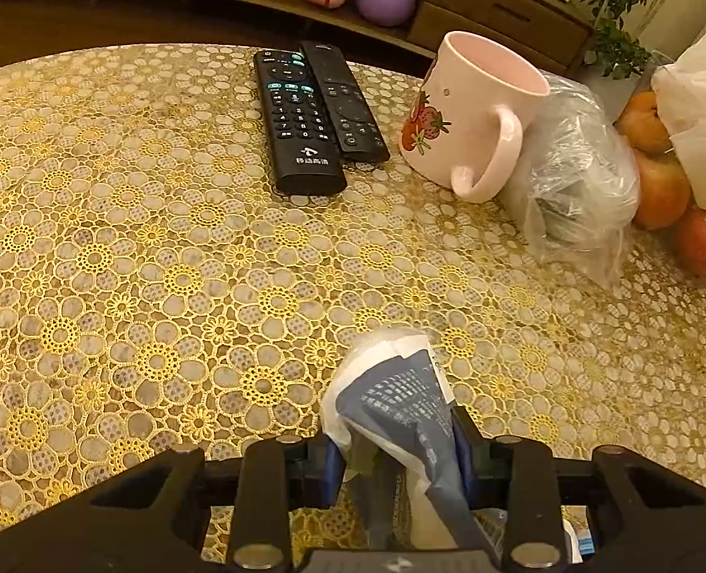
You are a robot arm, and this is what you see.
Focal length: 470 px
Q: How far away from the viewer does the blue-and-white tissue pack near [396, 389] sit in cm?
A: 12.0cm.
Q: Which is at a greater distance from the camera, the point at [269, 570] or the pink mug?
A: The pink mug.
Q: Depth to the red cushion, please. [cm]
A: Not in the image.
